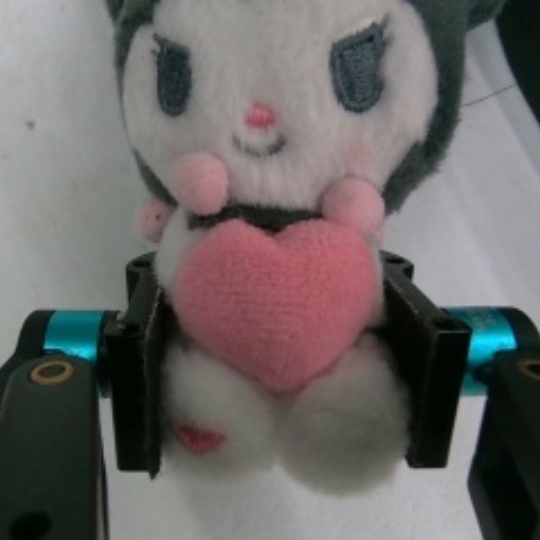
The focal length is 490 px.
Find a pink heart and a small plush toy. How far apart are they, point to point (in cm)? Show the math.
Pink heart: at (277, 295), depth ~ 7.1 cm
Small plush toy: at (291, 95), depth ~ 7.0 cm
Gap across the image ~ 2.9 cm
Depth gap = 7.1 - 7.0 = 0.1 cm
Total distance = sqrt(gap across the image**2 + depth gap**2) = sqrt(2.9**2 + 0.1**2) = 2.9 cm
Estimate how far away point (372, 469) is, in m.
0.077
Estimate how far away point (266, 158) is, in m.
0.073
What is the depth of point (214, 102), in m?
0.072
